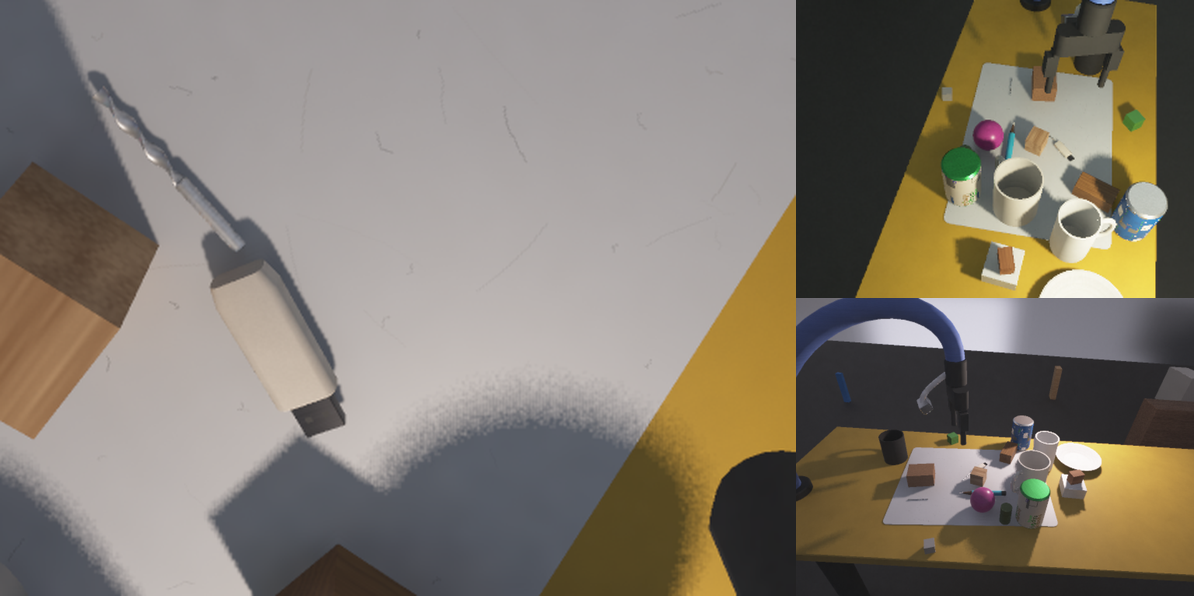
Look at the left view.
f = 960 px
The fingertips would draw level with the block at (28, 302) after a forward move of 3.7 in.
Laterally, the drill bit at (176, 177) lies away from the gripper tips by 1.5 in to the left.
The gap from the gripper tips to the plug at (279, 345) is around 5.5 in.
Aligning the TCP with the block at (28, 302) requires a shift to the left.
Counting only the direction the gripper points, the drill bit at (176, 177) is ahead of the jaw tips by 5.2 in.
